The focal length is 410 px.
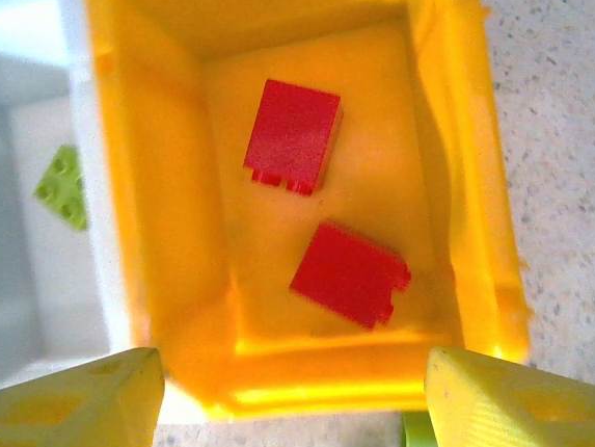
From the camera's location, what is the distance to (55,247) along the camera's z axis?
22.6 cm

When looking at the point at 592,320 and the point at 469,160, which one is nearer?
the point at 469,160

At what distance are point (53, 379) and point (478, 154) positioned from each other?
0.115 m

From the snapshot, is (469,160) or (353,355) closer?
(469,160)

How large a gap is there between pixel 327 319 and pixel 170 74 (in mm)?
133

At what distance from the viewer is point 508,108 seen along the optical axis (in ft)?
0.603

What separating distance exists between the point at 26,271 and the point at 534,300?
264mm

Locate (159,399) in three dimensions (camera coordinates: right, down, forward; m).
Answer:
(-0.031, 0.040, 0.091)

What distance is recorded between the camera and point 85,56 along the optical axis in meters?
0.132

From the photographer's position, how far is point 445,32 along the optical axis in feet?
0.383

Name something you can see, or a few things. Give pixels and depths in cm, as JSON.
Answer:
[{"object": "white bin", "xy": [16, 68], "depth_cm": 17.6}, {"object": "yellow bin", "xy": [478, 172], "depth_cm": 11.6}]

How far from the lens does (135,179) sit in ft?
0.437

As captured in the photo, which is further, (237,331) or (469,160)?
(237,331)

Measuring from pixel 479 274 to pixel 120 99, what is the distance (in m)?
0.125

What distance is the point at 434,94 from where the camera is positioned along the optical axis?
0.141 metres

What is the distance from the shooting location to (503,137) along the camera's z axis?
7.36 inches

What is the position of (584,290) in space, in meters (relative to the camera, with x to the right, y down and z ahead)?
(0.128, 0.030, 0.183)

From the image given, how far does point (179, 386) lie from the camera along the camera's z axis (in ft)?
0.472
